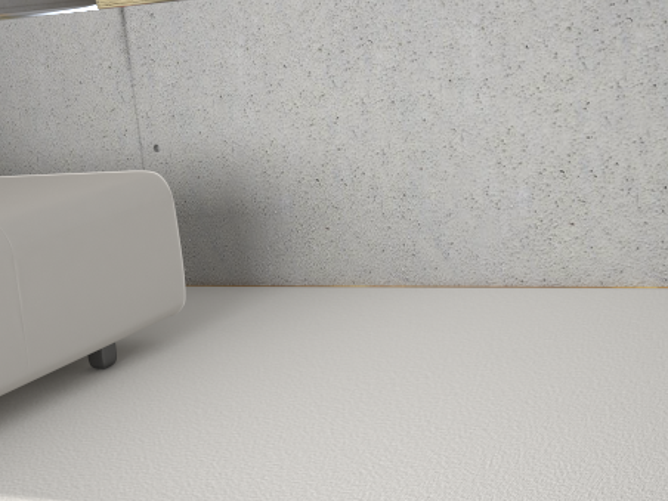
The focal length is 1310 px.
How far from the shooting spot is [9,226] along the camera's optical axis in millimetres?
3411

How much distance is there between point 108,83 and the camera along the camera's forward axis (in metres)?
4.76

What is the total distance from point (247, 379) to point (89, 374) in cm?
52

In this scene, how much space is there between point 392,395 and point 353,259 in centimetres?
121

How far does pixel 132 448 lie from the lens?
315 centimetres

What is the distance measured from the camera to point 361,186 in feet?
14.3

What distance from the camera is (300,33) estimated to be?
433 cm

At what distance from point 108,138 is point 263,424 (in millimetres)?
1945

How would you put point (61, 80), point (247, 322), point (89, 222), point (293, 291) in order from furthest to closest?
point (61, 80), point (293, 291), point (247, 322), point (89, 222)

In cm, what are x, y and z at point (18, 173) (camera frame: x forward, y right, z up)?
(507, -119, 30)

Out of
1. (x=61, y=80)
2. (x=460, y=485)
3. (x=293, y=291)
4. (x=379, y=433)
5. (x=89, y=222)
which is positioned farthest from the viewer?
(x=61, y=80)

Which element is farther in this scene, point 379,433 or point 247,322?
point 247,322

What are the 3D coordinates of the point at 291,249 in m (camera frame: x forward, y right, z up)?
(4.54, -0.14, 0.01)

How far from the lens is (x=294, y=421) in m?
3.17

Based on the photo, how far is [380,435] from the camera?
3.00 m

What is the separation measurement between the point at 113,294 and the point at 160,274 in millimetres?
215

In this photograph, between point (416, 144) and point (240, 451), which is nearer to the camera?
point (240, 451)

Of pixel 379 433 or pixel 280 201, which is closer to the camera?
pixel 379 433

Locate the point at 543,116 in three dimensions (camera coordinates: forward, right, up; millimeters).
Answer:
(3974, 644, 412)

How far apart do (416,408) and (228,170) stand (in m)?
1.69

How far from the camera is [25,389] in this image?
3.75 meters

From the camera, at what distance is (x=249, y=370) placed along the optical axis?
364 centimetres

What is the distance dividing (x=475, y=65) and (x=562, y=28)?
0.31 metres
